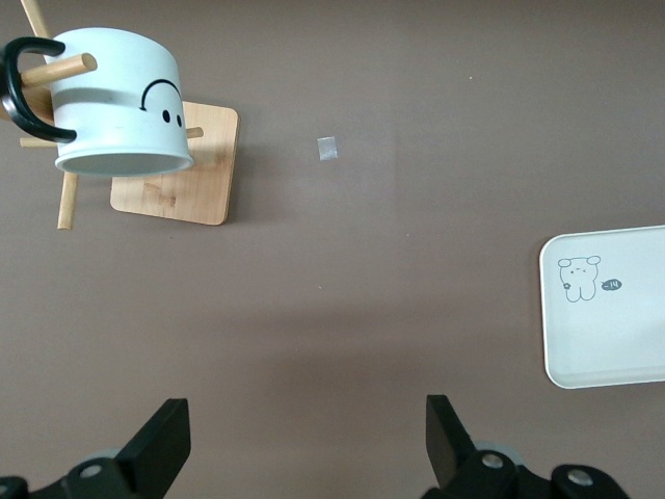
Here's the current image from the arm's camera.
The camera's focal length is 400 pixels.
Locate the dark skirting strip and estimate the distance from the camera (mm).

I can't tell, because I don't see any dark skirting strip.

